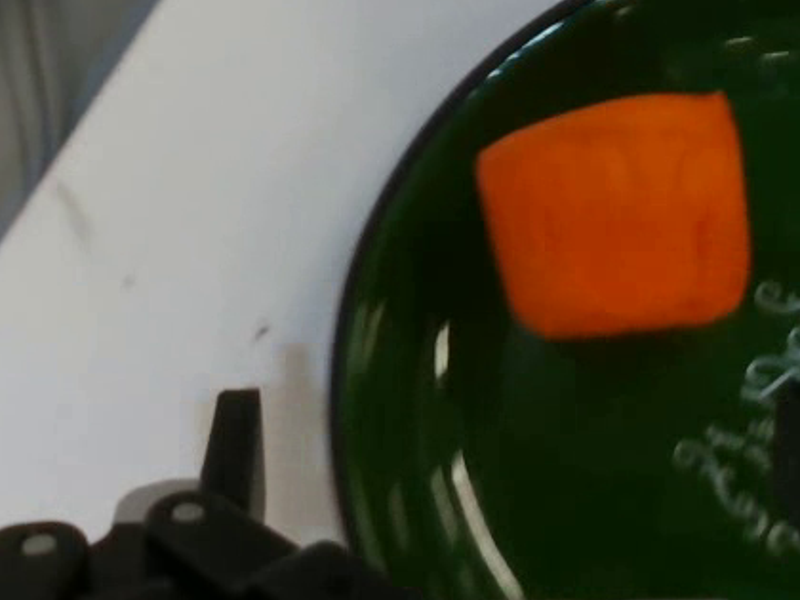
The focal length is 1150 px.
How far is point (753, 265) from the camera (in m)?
0.293
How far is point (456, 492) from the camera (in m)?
0.299
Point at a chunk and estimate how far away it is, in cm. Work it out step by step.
Position in the image: (620, 216)
Endpoints: (486, 236), (748, 199)
Size in the image = √((748 - 486)² + (236 - 199)²) = 265 px
Actual size ≈ 5.9 cm
Depth = focal length · actual size / size in the image = 1150 · 5.9 / 265 = 25.6 cm
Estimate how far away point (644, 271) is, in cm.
24.9
